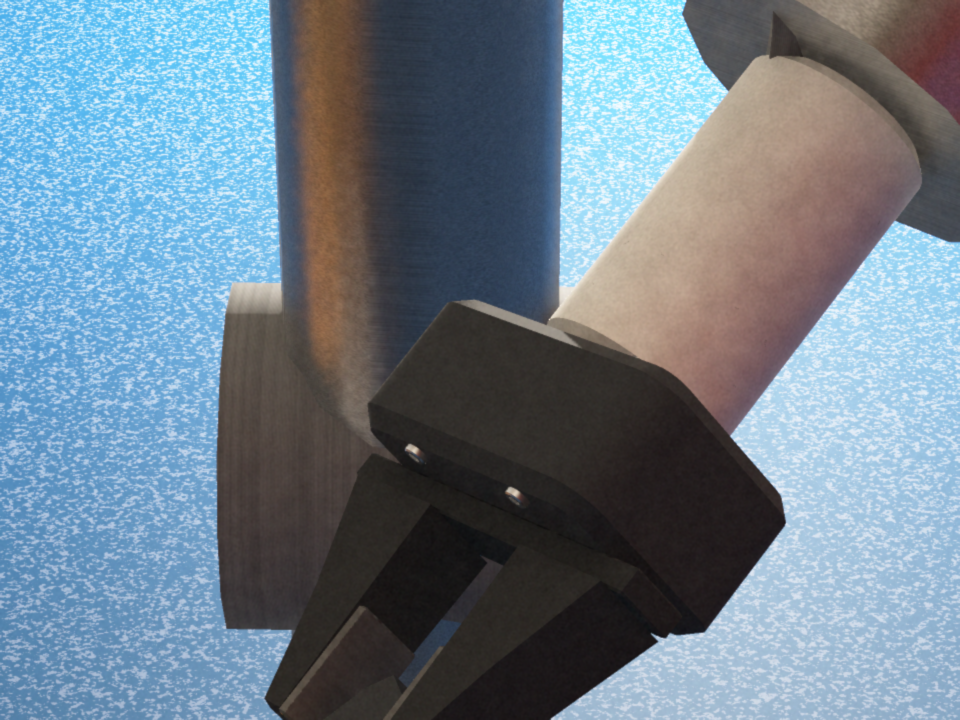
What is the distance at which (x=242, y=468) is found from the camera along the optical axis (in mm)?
1042

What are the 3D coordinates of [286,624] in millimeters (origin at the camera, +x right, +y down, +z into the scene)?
(-57, 78, 1076)

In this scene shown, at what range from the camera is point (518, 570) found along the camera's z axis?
68.6 cm

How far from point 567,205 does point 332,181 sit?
77.8 cm

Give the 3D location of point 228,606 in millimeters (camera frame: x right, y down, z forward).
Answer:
(-74, 72, 1065)

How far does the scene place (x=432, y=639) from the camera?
1.073 meters

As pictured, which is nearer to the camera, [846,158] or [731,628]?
[846,158]

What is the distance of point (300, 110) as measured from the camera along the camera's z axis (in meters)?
0.987

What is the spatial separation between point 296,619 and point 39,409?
49.4 cm

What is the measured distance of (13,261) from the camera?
169.7cm

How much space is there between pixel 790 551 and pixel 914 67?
0.743m

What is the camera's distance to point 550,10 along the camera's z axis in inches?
38.55

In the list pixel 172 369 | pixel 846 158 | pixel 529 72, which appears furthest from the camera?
pixel 172 369

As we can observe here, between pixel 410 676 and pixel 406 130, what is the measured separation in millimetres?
187

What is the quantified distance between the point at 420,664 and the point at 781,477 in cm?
43.8

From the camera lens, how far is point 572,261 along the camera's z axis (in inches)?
66.91

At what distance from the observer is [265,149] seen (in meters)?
1.834

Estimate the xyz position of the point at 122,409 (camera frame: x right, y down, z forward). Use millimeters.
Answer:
(-152, 21, 1546)

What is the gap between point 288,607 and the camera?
1065 millimetres

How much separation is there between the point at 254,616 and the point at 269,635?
29.1cm

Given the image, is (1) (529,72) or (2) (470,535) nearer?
(2) (470,535)

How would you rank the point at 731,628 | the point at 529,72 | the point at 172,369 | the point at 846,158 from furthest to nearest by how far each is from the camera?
the point at 172,369 → the point at 731,628 → the point at 529,72 → the point at 846,158

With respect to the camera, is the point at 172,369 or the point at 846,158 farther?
the point at 172,369
